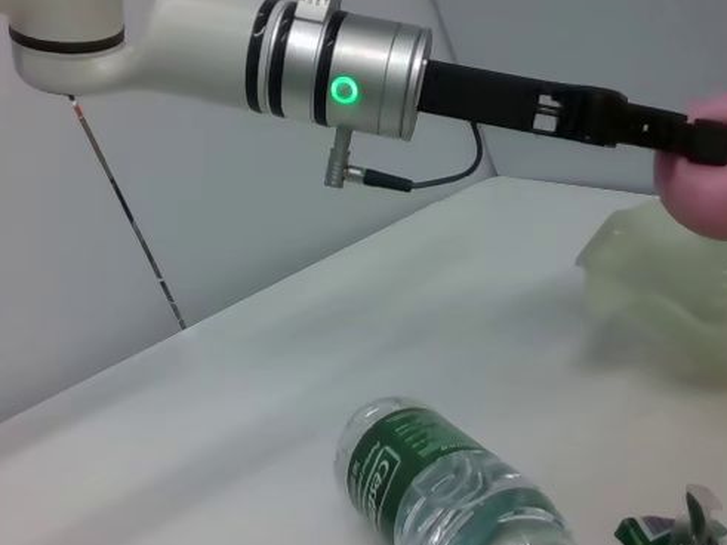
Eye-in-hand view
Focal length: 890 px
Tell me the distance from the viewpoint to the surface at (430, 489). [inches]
14.3 inches.
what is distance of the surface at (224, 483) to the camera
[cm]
55.3 centimeters.
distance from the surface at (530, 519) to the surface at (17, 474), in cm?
47.2 centimeters.
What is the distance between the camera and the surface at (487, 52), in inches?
33.4 inches.
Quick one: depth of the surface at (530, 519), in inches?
13.4 inches.
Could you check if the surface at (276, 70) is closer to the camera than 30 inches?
Yes.
